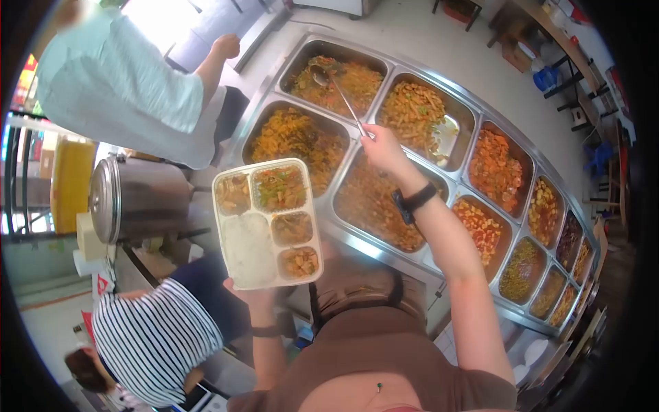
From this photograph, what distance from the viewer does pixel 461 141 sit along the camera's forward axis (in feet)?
1.97

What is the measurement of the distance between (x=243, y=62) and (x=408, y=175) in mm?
1784

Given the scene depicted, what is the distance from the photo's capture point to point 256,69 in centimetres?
161.1

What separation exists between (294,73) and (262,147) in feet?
0.94

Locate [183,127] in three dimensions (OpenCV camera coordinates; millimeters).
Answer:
(-268, -132, 336)

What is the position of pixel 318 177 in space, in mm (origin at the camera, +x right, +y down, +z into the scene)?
(-5, -53, 637)

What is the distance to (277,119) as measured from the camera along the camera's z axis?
24.58 inches

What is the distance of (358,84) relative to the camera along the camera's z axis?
60.3 cm

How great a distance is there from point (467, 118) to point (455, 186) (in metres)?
0.26

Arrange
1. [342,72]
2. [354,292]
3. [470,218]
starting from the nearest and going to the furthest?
[354,292] < [470,218] < [342,72]

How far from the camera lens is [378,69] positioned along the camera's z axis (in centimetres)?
60.7

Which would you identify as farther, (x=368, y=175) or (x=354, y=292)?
(x=368, y=175)

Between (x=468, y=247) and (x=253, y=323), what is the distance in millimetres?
446

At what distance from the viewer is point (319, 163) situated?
2.227ft

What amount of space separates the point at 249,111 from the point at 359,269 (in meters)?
0.60

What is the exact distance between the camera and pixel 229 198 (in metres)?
0.39

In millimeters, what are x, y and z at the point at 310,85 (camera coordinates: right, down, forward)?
(-36, -387, 682)

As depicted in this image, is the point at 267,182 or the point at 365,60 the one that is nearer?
the point at 267,182

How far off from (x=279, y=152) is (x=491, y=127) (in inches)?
29.32

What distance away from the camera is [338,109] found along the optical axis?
0.61 m

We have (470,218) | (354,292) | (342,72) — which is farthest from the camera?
(342,72)

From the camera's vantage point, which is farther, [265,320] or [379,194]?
[379,194]

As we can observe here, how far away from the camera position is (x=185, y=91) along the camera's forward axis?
29.3 cm
